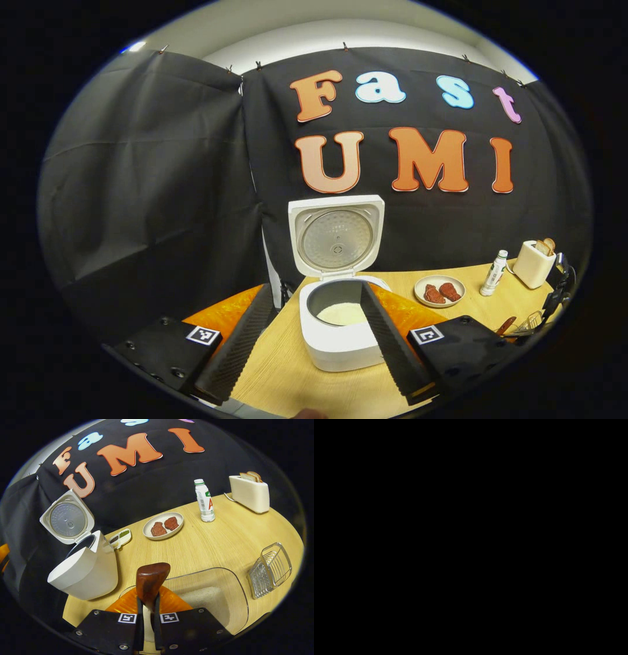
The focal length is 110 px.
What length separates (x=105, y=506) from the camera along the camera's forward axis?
67.0cm

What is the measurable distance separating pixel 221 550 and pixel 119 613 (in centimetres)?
31.1

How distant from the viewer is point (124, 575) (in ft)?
1.171

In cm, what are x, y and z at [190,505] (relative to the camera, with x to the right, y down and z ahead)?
(20.5, -21.3, 58.8)

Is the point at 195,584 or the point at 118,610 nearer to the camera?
the point at 118,610

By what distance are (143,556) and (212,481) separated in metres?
0.687

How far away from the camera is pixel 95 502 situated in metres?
0.638

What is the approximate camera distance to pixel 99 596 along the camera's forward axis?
0.267 metres

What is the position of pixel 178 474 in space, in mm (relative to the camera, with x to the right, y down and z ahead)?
(144, -439, 530)

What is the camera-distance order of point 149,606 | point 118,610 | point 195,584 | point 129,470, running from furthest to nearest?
point 129,470 → point 195,584 → point 149,606 → point 118,610

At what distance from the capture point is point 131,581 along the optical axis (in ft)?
1.050

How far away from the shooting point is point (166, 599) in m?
0.098

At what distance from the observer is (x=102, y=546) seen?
0.334 meters

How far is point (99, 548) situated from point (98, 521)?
569 mm

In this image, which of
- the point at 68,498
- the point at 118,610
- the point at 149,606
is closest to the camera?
the point at 118,610

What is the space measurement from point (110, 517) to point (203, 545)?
0.689 meters

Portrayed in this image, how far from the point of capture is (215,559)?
0.260 m

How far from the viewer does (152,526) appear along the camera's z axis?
21.53 inches

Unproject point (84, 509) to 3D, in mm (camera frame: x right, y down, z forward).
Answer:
(-300, -133, 353)

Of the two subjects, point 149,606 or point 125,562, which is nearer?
point 149,606

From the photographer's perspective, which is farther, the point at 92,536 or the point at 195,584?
the point at 92,536

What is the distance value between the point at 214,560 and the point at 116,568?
32.9 cm

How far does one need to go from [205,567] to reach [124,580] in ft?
0.899
